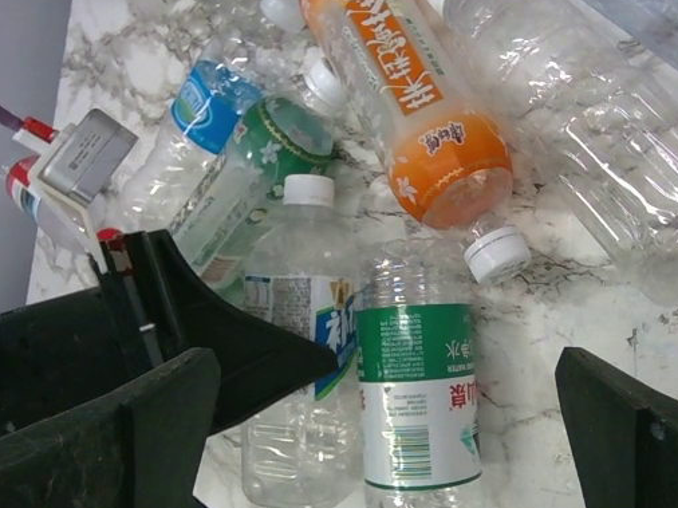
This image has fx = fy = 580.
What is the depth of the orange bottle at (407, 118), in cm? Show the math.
True size ≈ 5.5 cm
Edges: (373, 136), (467, 88)
Size in the image = √((467 - 373)² + (136 - 88)²) = 106 px
Distance = focal length · true size / size in the image = 580 · 5.5 / 106 = 30.1 cm
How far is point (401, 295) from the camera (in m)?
0.297
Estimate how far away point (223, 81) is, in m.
0.405
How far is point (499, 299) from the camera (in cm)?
32.7
